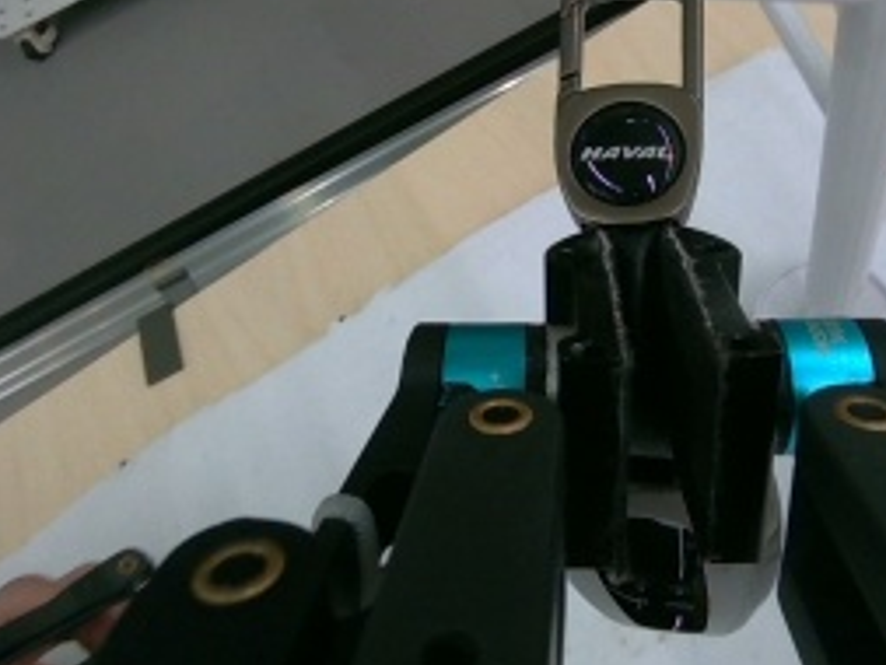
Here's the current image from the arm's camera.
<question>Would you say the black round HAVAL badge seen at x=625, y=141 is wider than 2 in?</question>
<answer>No.</answer>
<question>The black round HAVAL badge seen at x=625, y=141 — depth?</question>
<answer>4.4 in.</answer>
